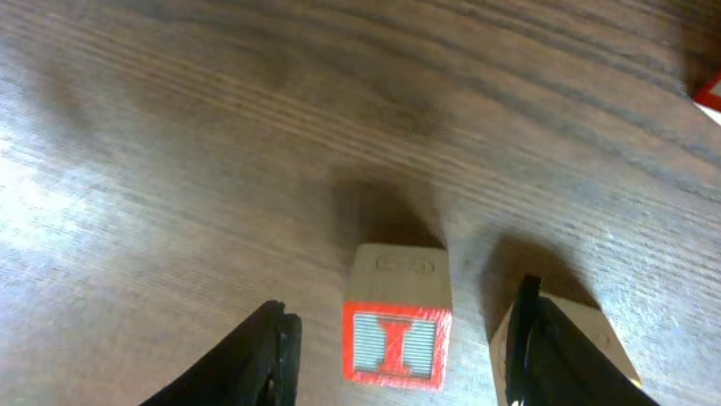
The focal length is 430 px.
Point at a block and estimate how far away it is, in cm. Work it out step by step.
Location: (396, 311)
Edge pixels: (343, 312), (451, 320)
Size in pixels = sqrt((451 - 343)^2 + (320 - 312)^2) = 108 px
Physical size: about 3.0 cm
Distance from the camera = focal length * physical size / size in pixels = 430 * 3.0 / 108 = 11.9 cm
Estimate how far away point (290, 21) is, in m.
0.12
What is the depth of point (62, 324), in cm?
17.5
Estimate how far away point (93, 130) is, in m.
0.14
